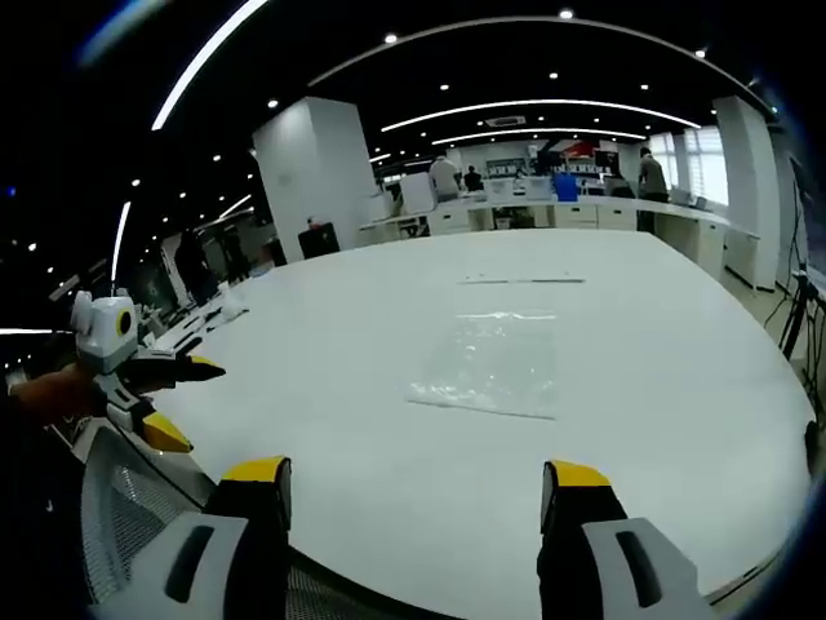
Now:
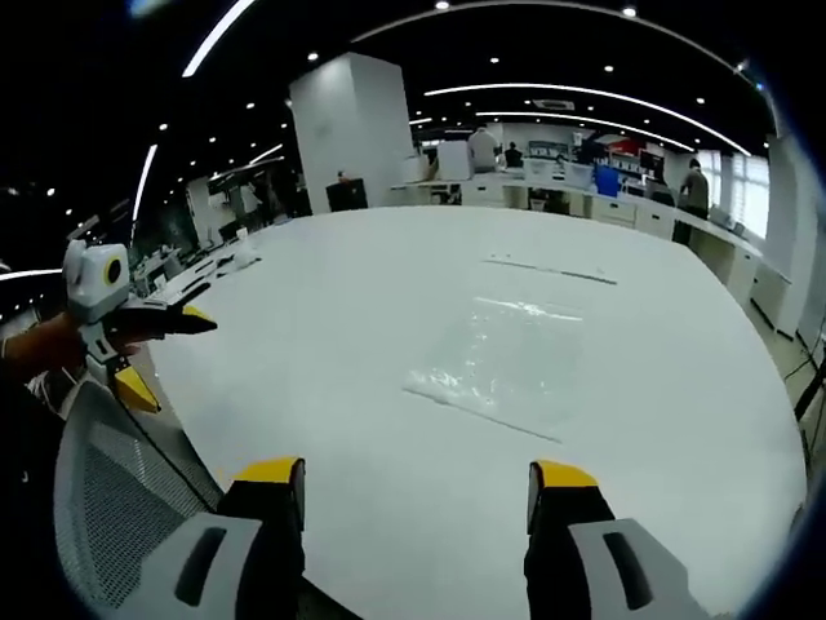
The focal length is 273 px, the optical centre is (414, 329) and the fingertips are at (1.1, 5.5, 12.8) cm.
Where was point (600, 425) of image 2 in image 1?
[588, 400]
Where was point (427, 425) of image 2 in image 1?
[434, 426]
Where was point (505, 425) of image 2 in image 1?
[503, 414]
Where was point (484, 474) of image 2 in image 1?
[492, 457]
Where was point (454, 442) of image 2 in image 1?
[461, 436]
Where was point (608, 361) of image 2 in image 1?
[587, 347]
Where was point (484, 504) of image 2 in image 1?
[498, 481]
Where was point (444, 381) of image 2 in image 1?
[443, 389]
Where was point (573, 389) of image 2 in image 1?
[558, 375]
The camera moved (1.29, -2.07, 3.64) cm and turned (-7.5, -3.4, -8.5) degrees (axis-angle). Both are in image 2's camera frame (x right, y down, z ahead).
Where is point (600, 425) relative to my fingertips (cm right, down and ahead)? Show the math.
In image 1: (588, 400)
Lens distortion: too large to triangulate
Estimated depth ≈ 20.6 cm
Right of the camera ≈ 17.9 cm
Down from the camera ≈ 9.2 cm
Offset = (right, down, depth) - fingertips = (17.9, 9.2, 20.6) - (1.1, 5.5, 12.8) = (16.8, 3.7, 7.8) cm
If I closed now, would that point be between the fingertips? no
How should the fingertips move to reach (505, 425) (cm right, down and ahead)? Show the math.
In image 1: (503, 414)
Lens distortion: small
Corrected for the turn = (503, 414) rotated by (7.5, 3.4, 8.5) degrees = (507, 391)
Parallax in y = 391 - 425 = -34 px
Pixels from centre = 391 - 329 = 62 px
Depth = (focal length · move down - pixels from centre · move ahead) / parallax = (273 · (-2.07) - 62 · 3.64) / (-34) = (-565.11 - 225.68) / (-34) = -790.79 / (-34) = 23.3 cm
Right of the camera ≈ 8.4 cm
Down from the camera ≈ 8.9 cm
Offset = (right, down, depth) - fingertips = (8.4, 8.9, 23.3) - (1.1, 5.5, 12.8) = (7.3, 3.4, 10.5) cm
If I closed now, would that point be between the fingertips? no
